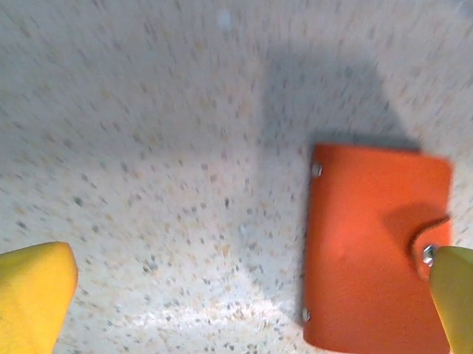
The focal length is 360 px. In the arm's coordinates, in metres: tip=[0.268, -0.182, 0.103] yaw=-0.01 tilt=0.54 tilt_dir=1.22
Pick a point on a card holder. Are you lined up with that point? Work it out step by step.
Card holder: at (376, 244)
Spot straight below the gripper: (217, 205)
Offset right in the image ≈ 0.080 m
Offset up in the image ≈ -0.020 m
Image right, in the arm's axes = (cos(yaw), sin(yaw)) = (cos(-0.01), sin(-0.01)) = (1.000, -0.010)
Image up, in the arm's axes = (-sin(yaw), cos(yaw)) = (0.010, 1.000)
Move = offset right × image right + offset up × image up = 0.080 × (1.000, -0.010) + (-0.020) × (0.010, 1.000) = (0.080, -0.021) m
New position = tip + move = (0.268, -0.182) + (0.080, -0.021) = (0.348, -0.203) m
Length of the move = √(0.080² + (-0.021)²) = 0.083 m
Lined up (within 0.02 m)? 0.083 ≥ 0.02, so no
